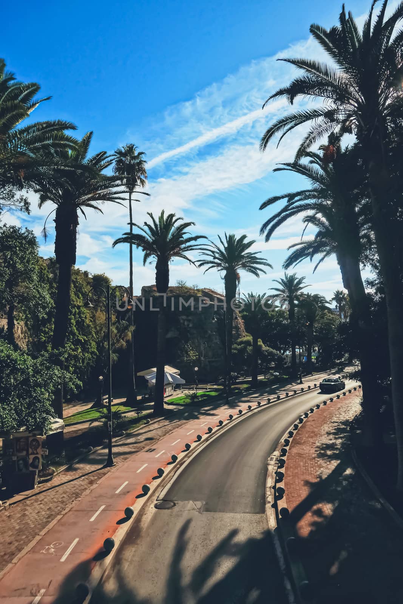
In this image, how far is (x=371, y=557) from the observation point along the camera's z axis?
9.60 m

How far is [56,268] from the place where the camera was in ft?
118

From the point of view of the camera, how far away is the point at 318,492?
14.0m

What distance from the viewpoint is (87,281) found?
4475cm

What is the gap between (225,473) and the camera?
17172 millimetres

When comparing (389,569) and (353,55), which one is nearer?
(389,569)

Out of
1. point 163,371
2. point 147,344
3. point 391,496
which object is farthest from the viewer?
point 147,344

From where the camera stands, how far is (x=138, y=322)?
53562mm

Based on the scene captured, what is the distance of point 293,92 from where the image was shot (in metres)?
14.7

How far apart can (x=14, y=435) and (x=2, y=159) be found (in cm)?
1144

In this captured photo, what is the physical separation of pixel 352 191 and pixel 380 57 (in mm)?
7308

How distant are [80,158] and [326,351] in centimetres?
1734

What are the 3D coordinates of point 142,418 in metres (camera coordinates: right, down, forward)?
(-4.43, 8.68, 28.91)

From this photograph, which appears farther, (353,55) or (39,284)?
(39,284)

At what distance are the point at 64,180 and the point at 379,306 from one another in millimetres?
16301

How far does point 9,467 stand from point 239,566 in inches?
402

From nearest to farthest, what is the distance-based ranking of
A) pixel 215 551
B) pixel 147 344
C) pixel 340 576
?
pixel 340 576 < pixel 215 551 < pixel 147 344

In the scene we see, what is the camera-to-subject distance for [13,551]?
1085 centimetres

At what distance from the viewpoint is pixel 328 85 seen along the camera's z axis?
47.3 feet

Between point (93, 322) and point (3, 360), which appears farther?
point (93, 322)

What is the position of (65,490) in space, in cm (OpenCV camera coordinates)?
(-543, 755, 1545)

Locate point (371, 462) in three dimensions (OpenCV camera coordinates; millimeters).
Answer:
(7207, 6815, 16406)

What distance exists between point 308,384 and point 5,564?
41.6m
